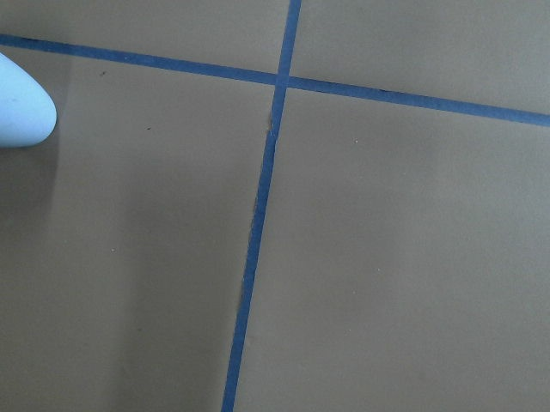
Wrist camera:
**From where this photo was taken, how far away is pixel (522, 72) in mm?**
Close to 347mm.

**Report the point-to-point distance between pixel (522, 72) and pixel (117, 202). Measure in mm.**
Roughly 375mm in a straight line.

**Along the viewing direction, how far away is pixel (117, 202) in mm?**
Maybe 355mm.

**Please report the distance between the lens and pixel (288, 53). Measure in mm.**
Somewhere near 352mm.

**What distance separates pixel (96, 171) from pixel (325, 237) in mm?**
Roughly 212mm.

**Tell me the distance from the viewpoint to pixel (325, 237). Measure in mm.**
349mm from the camera.

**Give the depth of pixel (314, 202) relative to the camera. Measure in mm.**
Approximately 350mm.

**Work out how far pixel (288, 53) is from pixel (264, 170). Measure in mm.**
106mm or so.

